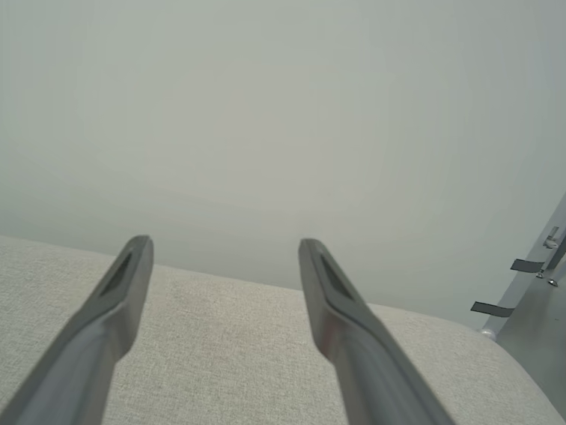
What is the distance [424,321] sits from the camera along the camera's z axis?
1.554ft

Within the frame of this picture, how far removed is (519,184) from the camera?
568 millimetres

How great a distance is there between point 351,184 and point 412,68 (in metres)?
0.164

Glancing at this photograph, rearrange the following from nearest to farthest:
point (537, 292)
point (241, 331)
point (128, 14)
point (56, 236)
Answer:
point (241, 331), point (128, 14), point (56, 236), point (537, 292)

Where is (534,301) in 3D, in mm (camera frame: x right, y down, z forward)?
(936, 337, 1562)

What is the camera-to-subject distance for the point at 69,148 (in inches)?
20.37

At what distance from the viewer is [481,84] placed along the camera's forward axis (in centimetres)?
50.6

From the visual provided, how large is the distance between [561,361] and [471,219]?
1009 millimetres

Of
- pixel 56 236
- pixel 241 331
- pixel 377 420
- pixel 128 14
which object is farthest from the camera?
pixel 56 236

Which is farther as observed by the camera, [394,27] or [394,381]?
[394,27]

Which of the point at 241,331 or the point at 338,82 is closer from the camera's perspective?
the point at 241,331

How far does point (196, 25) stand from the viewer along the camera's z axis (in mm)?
459

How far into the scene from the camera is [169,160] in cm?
52.9

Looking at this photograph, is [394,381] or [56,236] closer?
[394,381]

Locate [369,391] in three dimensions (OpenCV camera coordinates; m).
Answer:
(0.015, 0.032, 0.069)

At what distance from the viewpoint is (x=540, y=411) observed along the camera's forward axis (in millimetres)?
393

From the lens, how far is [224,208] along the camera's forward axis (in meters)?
0.563

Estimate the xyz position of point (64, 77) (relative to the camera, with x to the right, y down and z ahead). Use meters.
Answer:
(-0.307, -0.193, 0.476)

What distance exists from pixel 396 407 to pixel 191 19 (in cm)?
49.9

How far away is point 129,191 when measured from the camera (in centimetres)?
54.8

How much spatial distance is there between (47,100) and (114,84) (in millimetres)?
111

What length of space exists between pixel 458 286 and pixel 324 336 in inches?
24.47

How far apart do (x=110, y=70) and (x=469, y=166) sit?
51.0 centimetres
